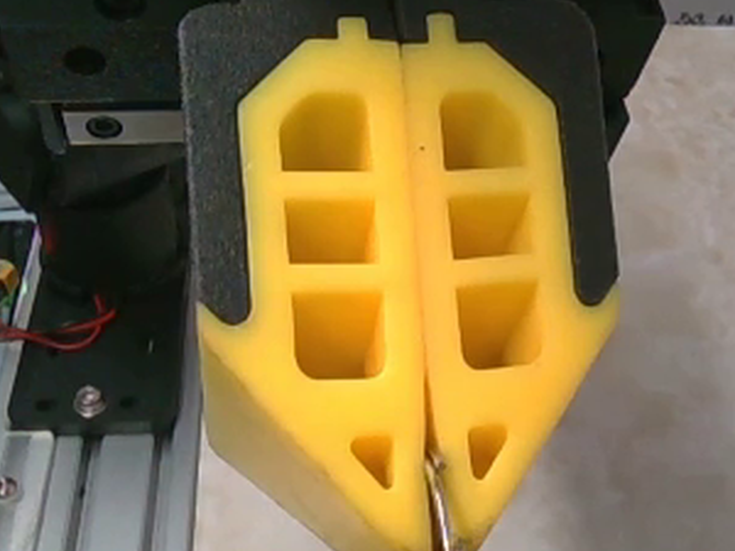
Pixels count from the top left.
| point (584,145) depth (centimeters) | 11.9 |
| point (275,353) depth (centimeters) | 10.6 |
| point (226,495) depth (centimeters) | 40.5 |
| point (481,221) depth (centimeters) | 11.7 |
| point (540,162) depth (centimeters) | 11.7 |
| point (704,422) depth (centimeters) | 43.9 |
